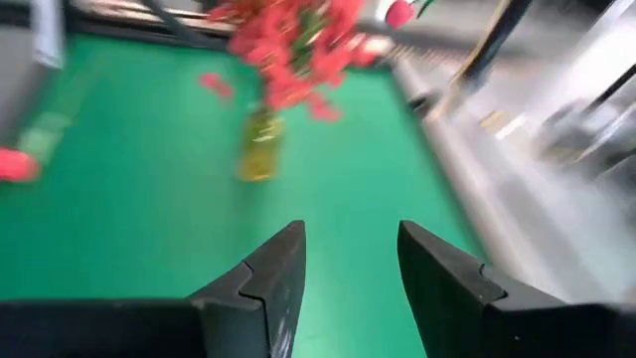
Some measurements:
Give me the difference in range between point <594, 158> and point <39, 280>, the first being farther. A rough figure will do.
213cm more distance.
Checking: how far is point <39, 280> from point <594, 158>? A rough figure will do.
Around 327cm.
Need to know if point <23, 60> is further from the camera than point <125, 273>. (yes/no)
Yes
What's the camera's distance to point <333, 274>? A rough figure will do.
I'd estimate 45cm.
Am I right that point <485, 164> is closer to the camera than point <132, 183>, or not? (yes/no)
No
